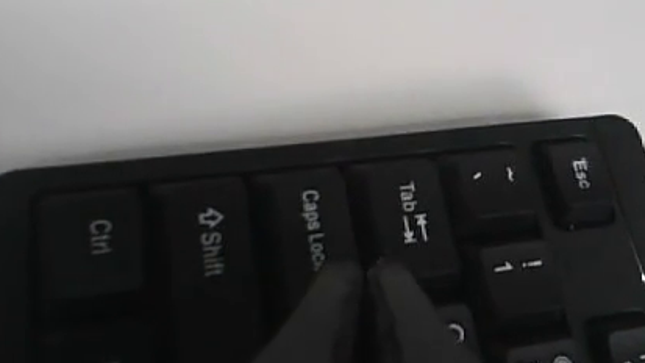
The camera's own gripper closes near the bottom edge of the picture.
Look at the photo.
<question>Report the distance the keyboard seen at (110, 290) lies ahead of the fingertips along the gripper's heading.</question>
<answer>0.014 m</answer>
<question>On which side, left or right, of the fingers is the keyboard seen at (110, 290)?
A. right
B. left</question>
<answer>B.</answer>
